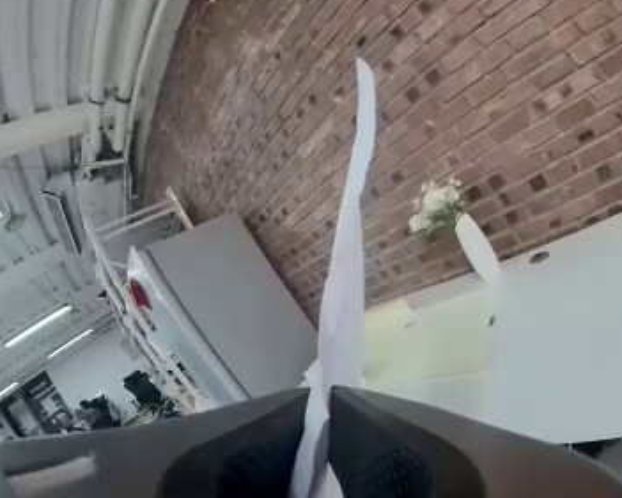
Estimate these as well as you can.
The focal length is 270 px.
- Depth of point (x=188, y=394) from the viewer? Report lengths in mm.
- about 1864mm
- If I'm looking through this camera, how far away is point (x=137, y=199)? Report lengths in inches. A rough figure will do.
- about 100in
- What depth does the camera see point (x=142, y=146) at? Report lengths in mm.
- about 2018mm
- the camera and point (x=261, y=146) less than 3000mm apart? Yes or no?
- yes
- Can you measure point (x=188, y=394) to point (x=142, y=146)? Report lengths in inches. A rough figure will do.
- about 81in
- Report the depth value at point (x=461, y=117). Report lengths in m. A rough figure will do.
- about 0.66m
